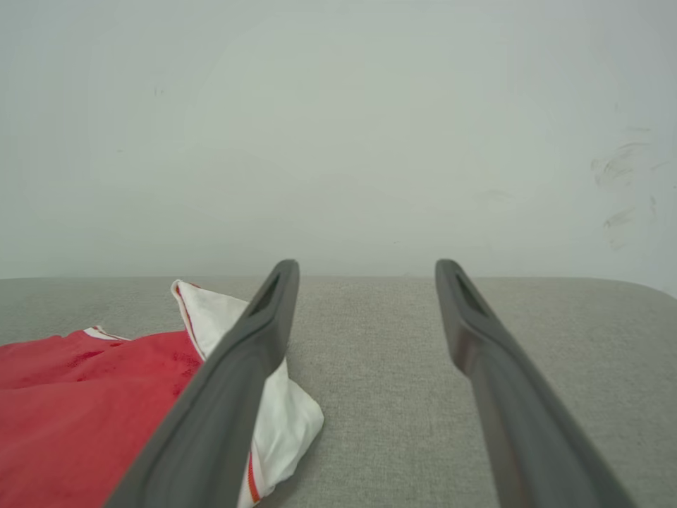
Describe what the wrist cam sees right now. Two dark grey gripper fingers reach in from the bottom of the frame over a grey surface. A crumpled red and white cloth item lies at the lower left, partly behind the left finger. A plain pale wall with a few scuff marks on the right fills the background.
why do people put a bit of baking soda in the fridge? It helps absorb and neutralise bad smells.
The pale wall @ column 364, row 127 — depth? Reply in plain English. The camera sees the pale wall @ column 364, row 127 at a depth of 21.3 in.
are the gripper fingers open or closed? They're open, with a clear gap between them.
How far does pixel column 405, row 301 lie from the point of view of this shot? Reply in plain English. The estimated depth of pixel column 405, row 301 from the camera is 15.3 in.
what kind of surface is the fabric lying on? It's on a flat grey surface with a fine speckled or woven look.
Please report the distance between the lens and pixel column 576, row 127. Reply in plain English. Pixel column 576, row 127 appears at a camera distance of 19.4 in.
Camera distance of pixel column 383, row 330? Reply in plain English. In this image, the depth of pixel column 383, row 330 is roughly 13.3 in.
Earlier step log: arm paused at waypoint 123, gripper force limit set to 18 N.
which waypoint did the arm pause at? It paused at waypoint 123.
